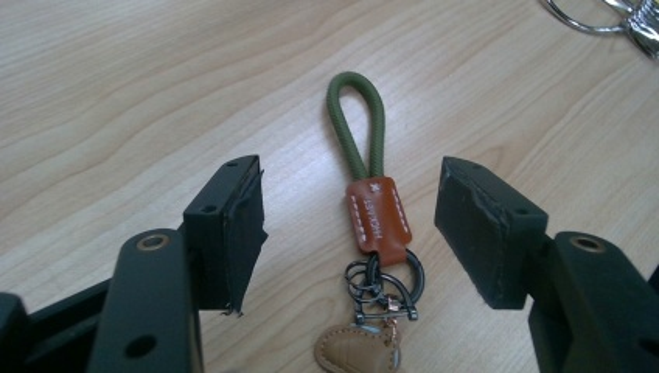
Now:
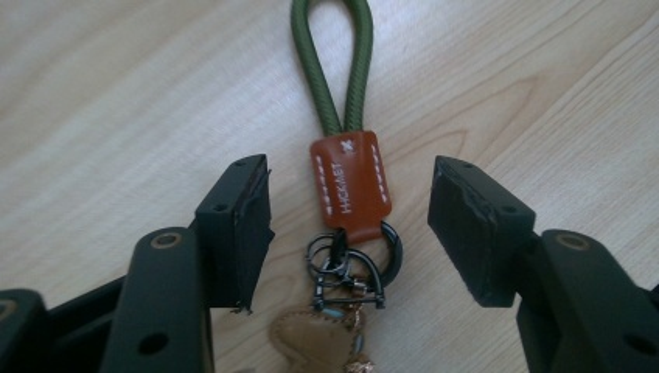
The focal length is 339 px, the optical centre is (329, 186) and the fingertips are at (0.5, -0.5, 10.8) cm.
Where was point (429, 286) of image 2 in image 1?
[449, 307]
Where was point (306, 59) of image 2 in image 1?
[339, 127]
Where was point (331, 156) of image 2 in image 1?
[363, 194]
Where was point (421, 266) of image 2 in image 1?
[440, 289]
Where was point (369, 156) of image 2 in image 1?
[391, 196]
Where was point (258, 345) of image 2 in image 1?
[305, 365]
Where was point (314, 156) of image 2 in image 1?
[349, 195]
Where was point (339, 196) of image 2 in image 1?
[371, 225]
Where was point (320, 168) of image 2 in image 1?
[355, 205]
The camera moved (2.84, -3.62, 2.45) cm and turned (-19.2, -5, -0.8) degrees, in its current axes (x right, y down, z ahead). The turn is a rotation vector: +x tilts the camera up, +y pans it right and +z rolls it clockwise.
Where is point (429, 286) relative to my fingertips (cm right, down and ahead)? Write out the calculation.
Same point in image 1: (449, 307)
Lens distortion: small
Corrected for the turn = (449, 307) rotated by (19.2, 5, 0.8) degrees = (474, 192)
Parallax in y = 192 - 286 = -94 px
Pixels from centre = 192 - 186 = 6 px
Depth = (focal length · move down - pixels from centre · move ahead) / parallax = (339 · (-3.62) - 6 · 2.45) / (-94) = (-1227.18 - 14.7) / (-94) = -1241.88 / (-94) = 13.2 cm
Right of the camera = (x - centre x) · depth / focal length = (429 - 329) · 13.2 / 339 = 3.9 cm
Down from the camera = (y - centre y) · depth / focal length = (286 - 186) · 13.2 / 339 = 3.9 cm
Offset = (right, down, depth) - fingertips = (3.9, 3.9, 13.2) - (0.5, -0.5, 10.8) = (3.4, 4.4, 2.4) cm
Between the fingers? no
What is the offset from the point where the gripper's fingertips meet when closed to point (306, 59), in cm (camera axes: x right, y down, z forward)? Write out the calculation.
Same point in image 1: (339, 127)
Lens distortion: small
Corrected for the turn = (339, 127) rotated by (19.2, 5, 0.8) degrees = (374, -3)
Parallax in x = 374 - 306 = 68 px
Pixels from centre = 374 - 329 = 45 px
Depth = (focal length · move right - pixels from centre · move ahead) / parallax = (339 · 2.84 - 45 · 2.45) / 68 = (962.76 - 110.25) / 68 = 852.51 / 68 = 12.5 cm
Right of the camera = (x - centre x) · depth / focal length = (306 - 329) · 12.5 / 339 = -0.8 cm
Down from the camera = (y - centre y) · depth / focal length = (59 - 186) · 12.5 / 339 = -4.7 cm
Offset = (right, down, depth) - fingertips = (-0.8, -4.7, 12.5) - (0.5, -0.5, 10.8) = (-1.3, -4.2, 1.7) cm
Between the fingers? no
